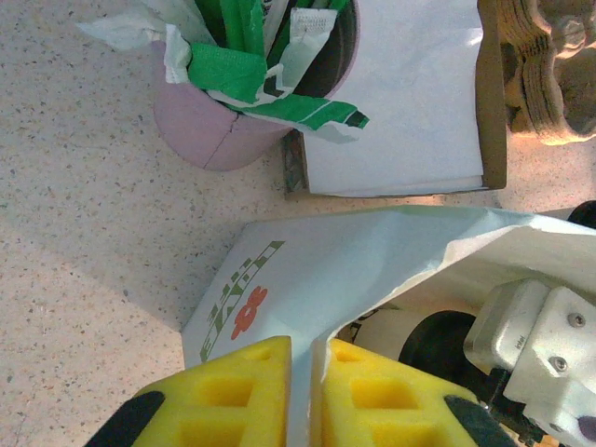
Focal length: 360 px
Query: Check whether the pink cup at (216,139) sits less than 8 centimetres away from the jaw tips. True or false?
Result: false
